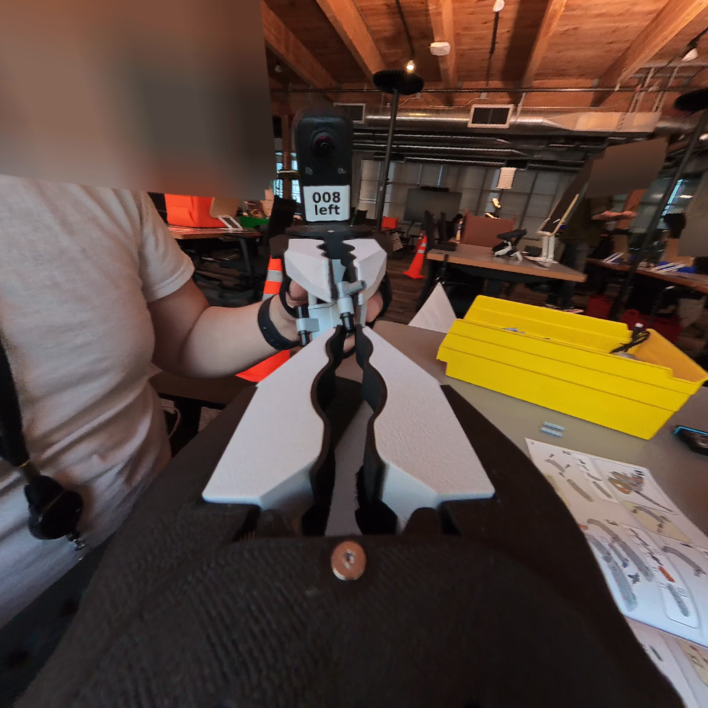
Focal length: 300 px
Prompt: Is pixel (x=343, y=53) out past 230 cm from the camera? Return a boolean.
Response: True

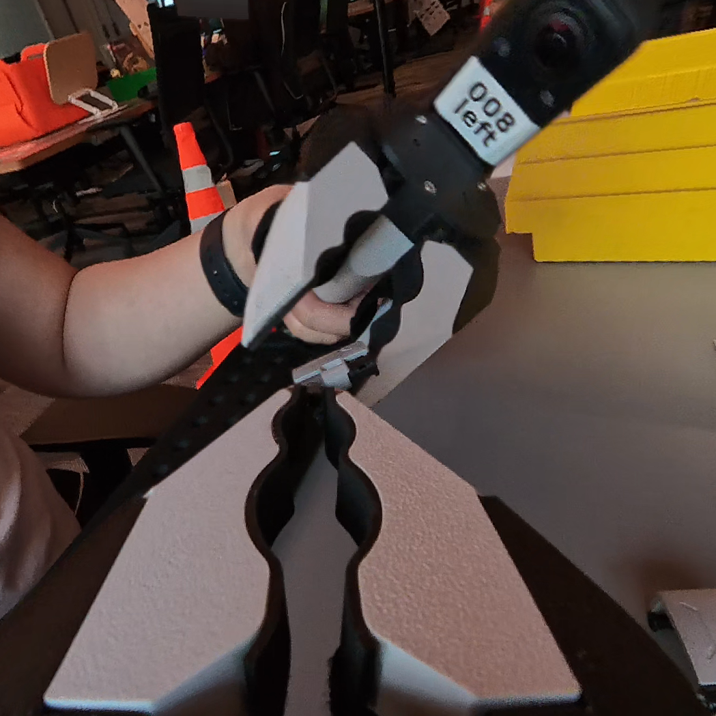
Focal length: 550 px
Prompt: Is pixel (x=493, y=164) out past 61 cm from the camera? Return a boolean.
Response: False

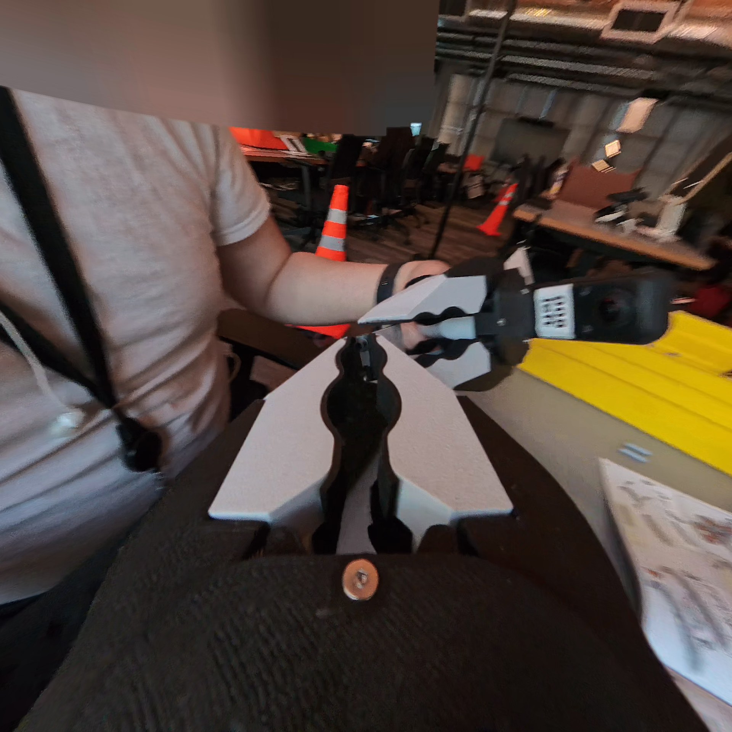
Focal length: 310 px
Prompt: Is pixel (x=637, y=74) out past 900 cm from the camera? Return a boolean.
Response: False

